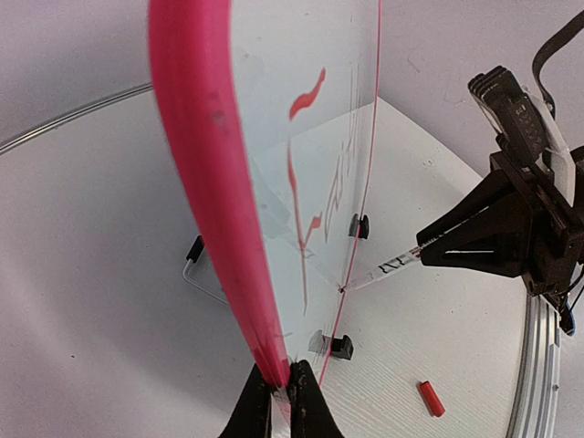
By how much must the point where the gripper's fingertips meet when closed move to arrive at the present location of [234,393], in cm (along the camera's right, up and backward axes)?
(-4.1, -9.7, -13.1)

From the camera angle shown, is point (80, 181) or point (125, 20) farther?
point (125, 20)

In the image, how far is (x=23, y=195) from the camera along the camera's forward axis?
0.854 feet

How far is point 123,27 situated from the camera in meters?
0.358

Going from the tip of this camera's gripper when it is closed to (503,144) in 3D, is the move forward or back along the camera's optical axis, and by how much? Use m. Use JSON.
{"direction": "forward", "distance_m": 0.050}

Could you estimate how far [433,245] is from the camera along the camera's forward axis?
0.624 feet

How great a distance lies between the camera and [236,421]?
0.198 ft

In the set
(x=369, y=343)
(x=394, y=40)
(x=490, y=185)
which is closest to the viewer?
(x=490, y=185)

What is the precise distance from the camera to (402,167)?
0.519 metres

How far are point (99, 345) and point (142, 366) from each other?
0.134 feet

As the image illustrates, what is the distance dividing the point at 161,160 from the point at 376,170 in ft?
1.066

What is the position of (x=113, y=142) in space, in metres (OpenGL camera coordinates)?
(-0.218, 0.090, -0.350)

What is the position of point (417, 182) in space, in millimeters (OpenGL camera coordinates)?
(232, 55, -506)

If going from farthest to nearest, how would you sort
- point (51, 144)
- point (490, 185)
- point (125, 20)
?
point (125, 20), point (51, 144), point (490, 185)

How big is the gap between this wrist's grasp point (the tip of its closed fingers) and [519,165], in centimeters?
16.0

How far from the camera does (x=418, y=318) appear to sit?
327mm

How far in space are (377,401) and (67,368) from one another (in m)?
0.277

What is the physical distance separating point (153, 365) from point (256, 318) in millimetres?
220

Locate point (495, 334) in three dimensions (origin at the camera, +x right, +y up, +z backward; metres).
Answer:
(0.299, -0.171, -0.345)

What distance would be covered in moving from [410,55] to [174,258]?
0.668m

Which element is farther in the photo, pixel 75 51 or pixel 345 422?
pixel 75 51

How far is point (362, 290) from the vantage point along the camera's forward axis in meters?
0.329

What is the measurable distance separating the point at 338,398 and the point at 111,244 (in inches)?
10.18

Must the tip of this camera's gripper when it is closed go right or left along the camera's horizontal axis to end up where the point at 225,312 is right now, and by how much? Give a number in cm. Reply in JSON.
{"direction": "left", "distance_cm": 5.3}

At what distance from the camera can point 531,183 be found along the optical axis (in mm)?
157

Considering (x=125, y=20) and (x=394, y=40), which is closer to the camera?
(x=125, y=20)

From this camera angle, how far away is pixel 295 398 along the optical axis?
0.072 metres
